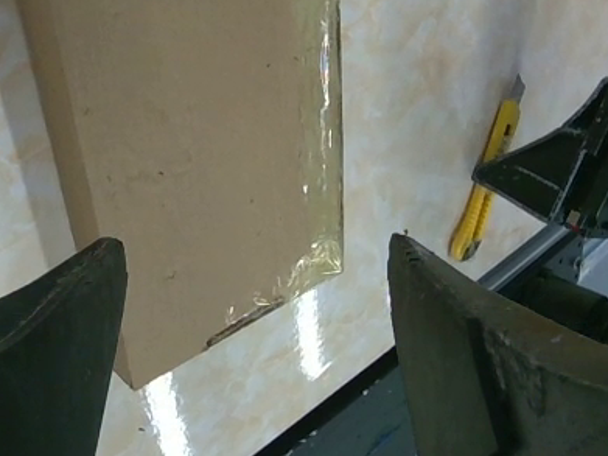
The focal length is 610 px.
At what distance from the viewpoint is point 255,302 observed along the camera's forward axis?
303 mm

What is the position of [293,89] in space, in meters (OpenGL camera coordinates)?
(-0.005, 0.062, -0.271)

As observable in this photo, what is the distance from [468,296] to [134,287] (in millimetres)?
172

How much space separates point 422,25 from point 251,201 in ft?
0.582

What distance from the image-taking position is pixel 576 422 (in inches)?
2.57

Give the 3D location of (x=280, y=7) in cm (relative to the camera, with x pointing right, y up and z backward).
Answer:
(-1.0, 9.2, -24.7)

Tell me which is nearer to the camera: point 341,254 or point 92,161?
point 92,161

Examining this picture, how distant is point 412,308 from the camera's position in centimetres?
12.8

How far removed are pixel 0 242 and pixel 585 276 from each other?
2.128 feet

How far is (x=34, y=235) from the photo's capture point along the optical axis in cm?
24.4

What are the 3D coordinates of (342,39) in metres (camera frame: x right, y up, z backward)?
(0.021, 0.103, -0.329)

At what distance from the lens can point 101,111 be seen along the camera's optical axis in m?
0.209

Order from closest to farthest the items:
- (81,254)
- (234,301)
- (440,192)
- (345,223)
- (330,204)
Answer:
(81,254) → (234,301) → (330,204) → (345,223) → (440,192)

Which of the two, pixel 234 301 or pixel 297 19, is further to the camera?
pixel 234 301

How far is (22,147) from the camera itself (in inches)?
8.92

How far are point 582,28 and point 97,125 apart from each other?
0.464 metres

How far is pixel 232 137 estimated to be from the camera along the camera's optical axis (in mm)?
256

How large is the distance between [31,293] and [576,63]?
54.2cm

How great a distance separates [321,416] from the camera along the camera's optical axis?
44.5cm

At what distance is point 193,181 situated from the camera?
25.0 centimetres

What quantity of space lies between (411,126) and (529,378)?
340mm

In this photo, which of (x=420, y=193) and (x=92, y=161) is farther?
(x=420, y=193)

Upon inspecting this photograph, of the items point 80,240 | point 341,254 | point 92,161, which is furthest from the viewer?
point 341,254
